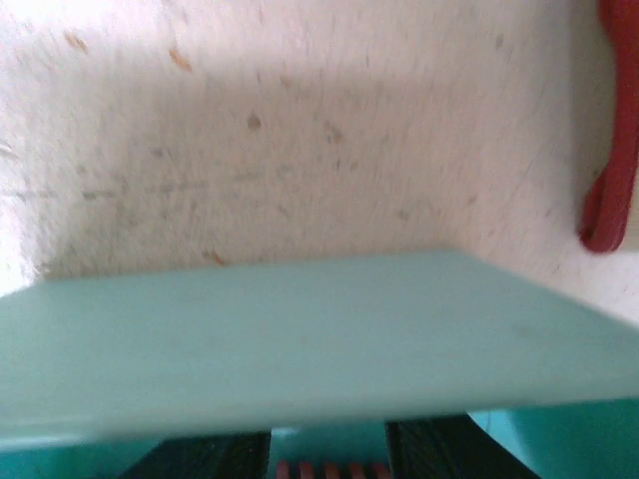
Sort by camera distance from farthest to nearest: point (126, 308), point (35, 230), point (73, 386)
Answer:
1. point (35, 230)
2. point (126, 308)
3. point (73, 386)

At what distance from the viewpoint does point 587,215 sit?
0.104 m

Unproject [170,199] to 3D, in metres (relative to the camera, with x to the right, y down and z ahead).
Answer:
(-0.040, -0.011, 0.105)

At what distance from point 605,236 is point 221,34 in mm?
111

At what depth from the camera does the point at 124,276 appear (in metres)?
0.108

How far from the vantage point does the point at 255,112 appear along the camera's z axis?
100 mm

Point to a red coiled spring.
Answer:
[329, 468]

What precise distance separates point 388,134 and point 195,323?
6.7cm

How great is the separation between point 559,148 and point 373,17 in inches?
2.40

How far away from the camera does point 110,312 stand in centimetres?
8.4

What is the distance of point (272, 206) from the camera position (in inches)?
4.18

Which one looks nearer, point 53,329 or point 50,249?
point 53,329

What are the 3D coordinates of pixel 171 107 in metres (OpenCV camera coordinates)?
(-0.037, -0.034, 0.099)

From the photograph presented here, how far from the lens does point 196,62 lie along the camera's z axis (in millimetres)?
97

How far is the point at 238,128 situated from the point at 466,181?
0.208 feet

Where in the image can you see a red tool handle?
(625, 150)

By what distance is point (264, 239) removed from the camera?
109mm

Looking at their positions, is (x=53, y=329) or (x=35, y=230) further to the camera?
(x=35, y=230)

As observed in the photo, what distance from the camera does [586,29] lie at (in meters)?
0.097
